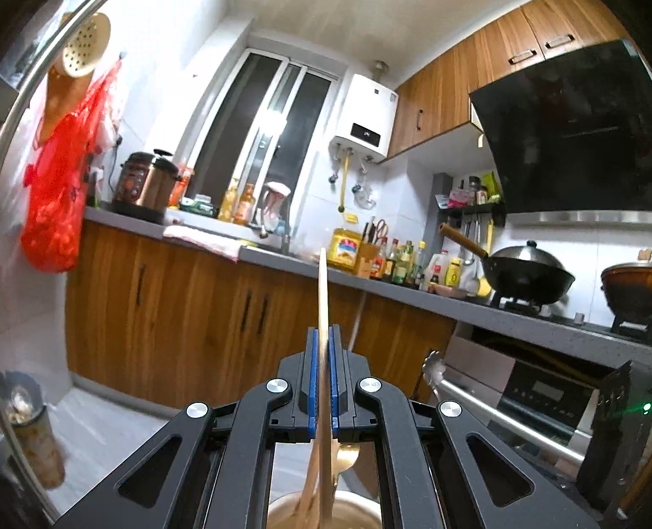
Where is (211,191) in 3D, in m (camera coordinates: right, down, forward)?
(-0.688, -0.445, 1.421)

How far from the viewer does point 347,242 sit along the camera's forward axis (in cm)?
137.2

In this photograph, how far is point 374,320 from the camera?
35.48 inches

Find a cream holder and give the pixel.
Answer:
(358, 511)

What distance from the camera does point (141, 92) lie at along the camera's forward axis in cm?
75.6

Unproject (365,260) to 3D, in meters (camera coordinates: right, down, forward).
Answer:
(0.217, -0.022, 1.402)

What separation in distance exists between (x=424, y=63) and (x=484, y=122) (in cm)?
88.3

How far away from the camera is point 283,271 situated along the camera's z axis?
905 mm

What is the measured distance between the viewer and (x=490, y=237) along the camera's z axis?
1033mm

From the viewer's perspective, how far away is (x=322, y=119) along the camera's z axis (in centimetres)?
165.4

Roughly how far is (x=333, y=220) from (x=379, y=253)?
36.0 centimetres

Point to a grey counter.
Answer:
(408, 288)

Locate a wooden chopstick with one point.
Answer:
(323, 288)

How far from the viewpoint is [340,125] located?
1348 mm

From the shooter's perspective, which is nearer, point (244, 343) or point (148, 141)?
point (244, 343)

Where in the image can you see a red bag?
(55,203)

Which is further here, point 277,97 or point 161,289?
point 277,97

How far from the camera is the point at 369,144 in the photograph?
141.8 centimetres

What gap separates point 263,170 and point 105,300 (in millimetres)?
1192

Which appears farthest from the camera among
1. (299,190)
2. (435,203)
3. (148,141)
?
(299,190)

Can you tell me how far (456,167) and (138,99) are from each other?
167.2cm

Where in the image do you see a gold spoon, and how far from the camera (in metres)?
(346, 456), 0.121 metres
